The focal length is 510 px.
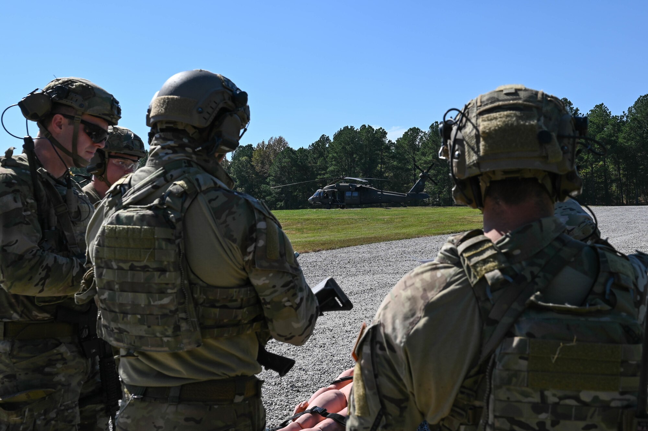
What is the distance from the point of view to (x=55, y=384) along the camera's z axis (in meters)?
3.19

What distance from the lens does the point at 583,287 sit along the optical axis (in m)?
1.51

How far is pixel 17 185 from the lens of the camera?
3.13 metres

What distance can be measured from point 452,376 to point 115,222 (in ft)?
5.38

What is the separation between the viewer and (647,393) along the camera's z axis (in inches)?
55.8

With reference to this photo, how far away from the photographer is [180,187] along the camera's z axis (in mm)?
2287

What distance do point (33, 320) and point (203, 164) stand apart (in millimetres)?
1687

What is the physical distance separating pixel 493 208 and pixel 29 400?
9.66 feet

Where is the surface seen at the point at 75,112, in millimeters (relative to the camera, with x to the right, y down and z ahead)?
(-1703, -703, 3494)

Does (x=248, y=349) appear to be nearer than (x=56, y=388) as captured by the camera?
Yes

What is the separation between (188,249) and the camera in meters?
2.29

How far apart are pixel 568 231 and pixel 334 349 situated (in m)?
3.46

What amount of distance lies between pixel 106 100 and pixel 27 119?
1.72 ft

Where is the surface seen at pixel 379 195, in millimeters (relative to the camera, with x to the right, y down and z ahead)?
(4422, -1608, 40844)

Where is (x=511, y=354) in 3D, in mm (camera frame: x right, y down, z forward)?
(522, 388, 1420)

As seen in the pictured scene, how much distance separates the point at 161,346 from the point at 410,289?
1.25m

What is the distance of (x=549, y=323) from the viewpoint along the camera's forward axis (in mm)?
1417

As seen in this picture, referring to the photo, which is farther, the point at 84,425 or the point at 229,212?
the point at 84,425

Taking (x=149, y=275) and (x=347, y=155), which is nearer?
(x=149, y=275)

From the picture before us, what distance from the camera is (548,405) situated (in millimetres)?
1421

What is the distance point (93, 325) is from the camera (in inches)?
134

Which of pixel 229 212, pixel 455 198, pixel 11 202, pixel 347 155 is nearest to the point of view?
pixel 455 198

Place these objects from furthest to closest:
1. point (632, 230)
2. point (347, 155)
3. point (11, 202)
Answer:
point (347, 155) > point (632, 230) > point (11, 202)
